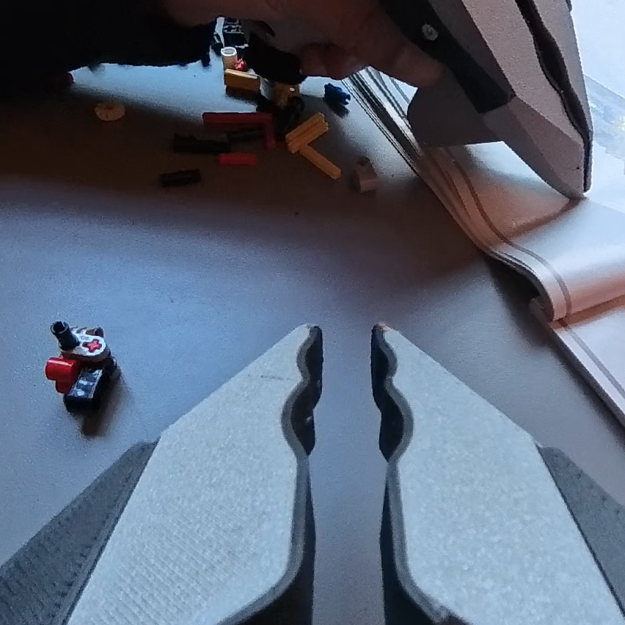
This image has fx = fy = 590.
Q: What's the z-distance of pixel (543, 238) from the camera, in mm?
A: 225 millimeters.
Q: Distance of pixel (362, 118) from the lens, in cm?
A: 28.8 centimeters.
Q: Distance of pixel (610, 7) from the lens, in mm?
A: 334 millimeters.
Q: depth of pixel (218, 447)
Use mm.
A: 94 millimeters.
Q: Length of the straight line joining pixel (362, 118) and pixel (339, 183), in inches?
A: 1.8 inches.
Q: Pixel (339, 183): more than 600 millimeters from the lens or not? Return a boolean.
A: False
